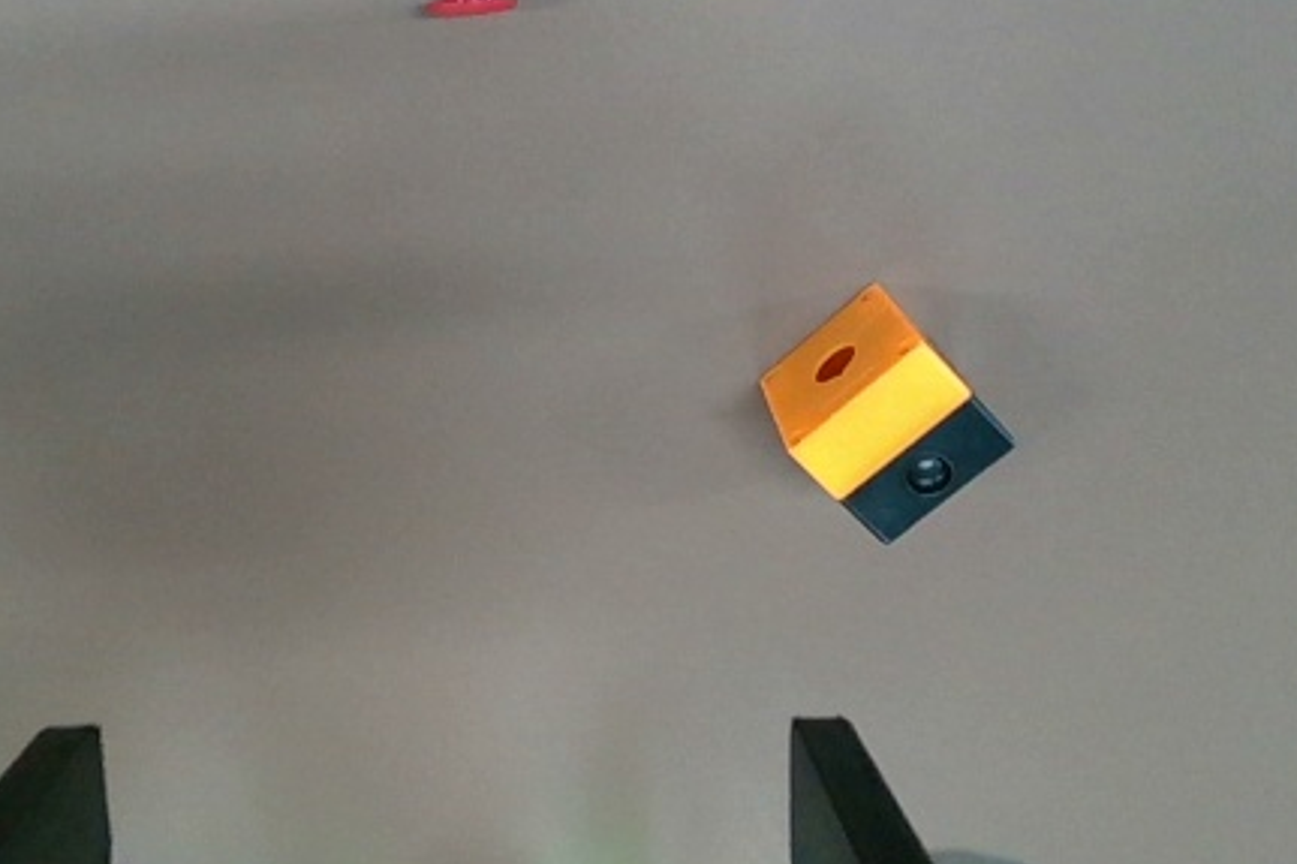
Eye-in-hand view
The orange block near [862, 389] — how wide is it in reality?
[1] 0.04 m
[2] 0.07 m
[2]
